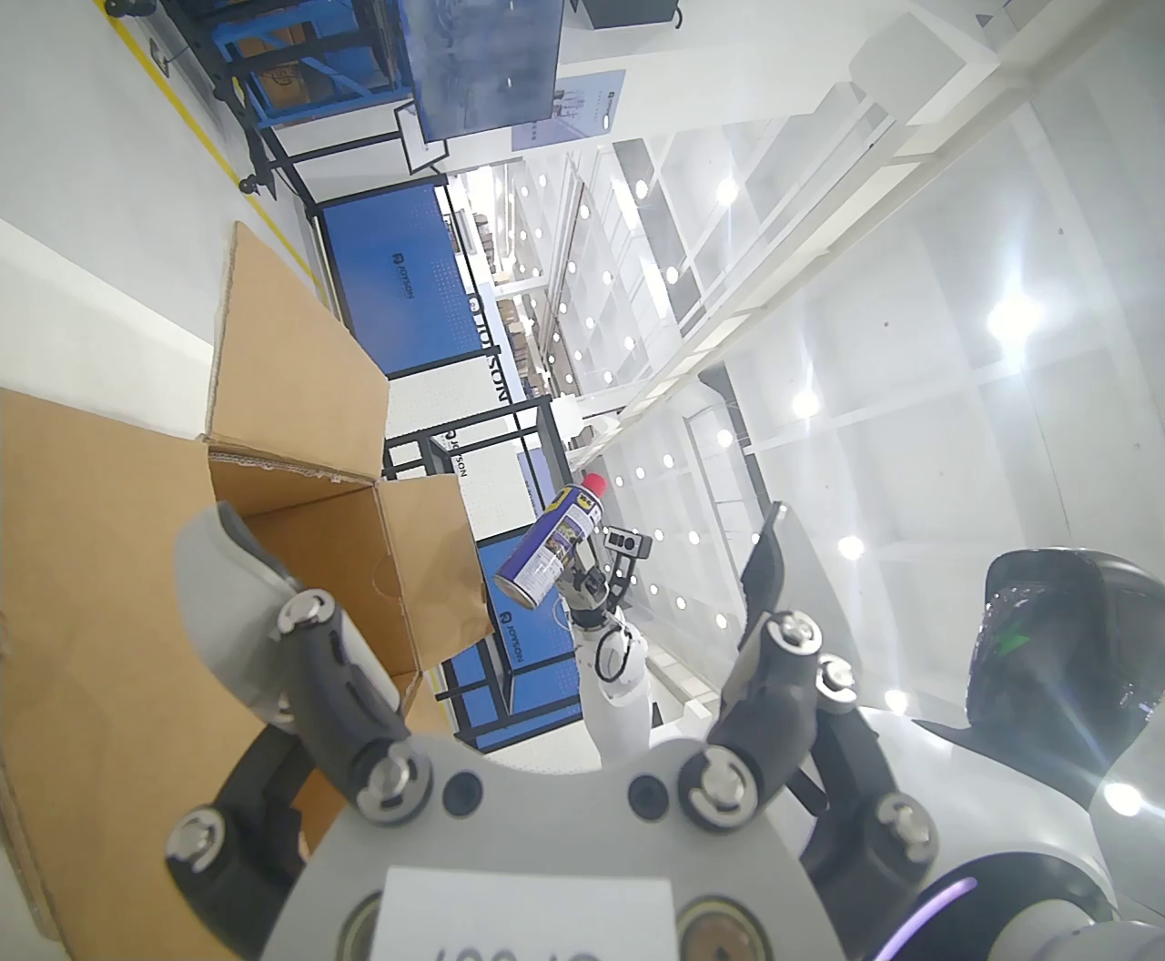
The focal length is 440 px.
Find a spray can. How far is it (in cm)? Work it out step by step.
Location: (543, 551)
Edge pixels: (535, 521), (574, 551)
Apparent span = √((574 - 535)² + (551 - 521)²) = 49 px
Physical span ≈ 6.0 cm
Distance from the camera = focal length × physical span / apparent span = 440 × 6.0 / 49 = 53.9 cm
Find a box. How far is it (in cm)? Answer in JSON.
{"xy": [119, 732], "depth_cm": 11.9}
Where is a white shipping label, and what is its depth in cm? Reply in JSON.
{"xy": [434, 915], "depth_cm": 4.8}
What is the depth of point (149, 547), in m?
0.153
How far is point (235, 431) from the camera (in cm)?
22.8
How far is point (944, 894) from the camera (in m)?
0.286
